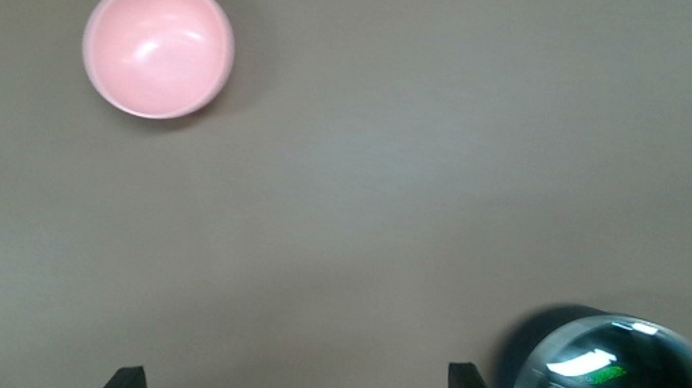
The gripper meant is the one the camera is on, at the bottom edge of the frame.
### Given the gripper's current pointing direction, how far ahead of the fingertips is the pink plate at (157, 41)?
37 cm from the fingertips.

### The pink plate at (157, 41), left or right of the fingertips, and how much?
Roughly 16 cm to the left.

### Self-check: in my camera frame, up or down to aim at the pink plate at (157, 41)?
It's up.

